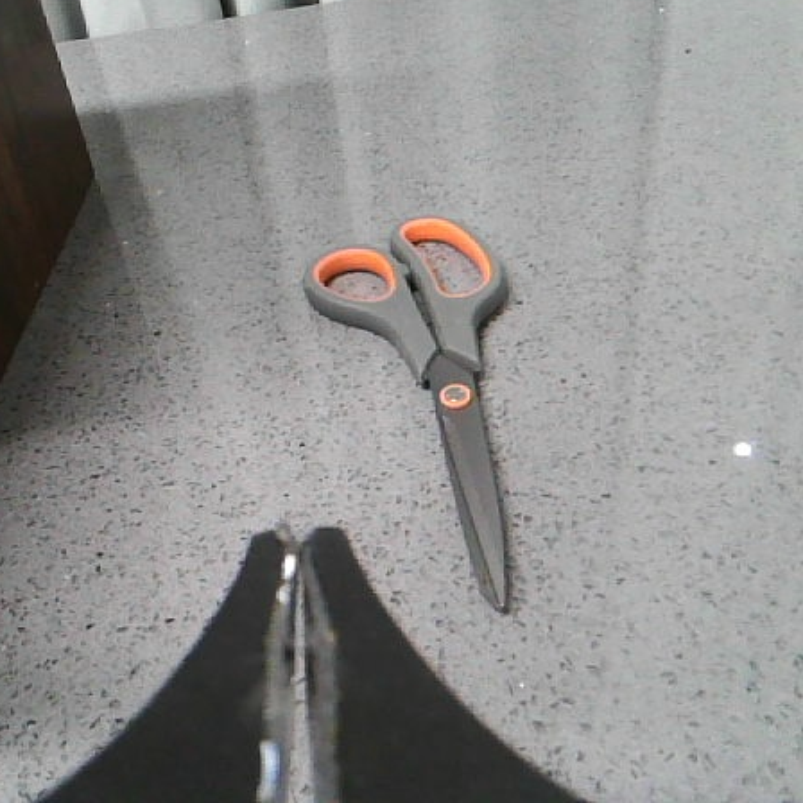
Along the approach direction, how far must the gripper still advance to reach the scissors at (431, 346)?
Still 20.5 centimetres.
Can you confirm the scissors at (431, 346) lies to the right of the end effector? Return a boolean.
true
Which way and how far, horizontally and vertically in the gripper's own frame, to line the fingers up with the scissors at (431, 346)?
Move the gripper 5.2 centimetres right and 4.0 centimetres down.
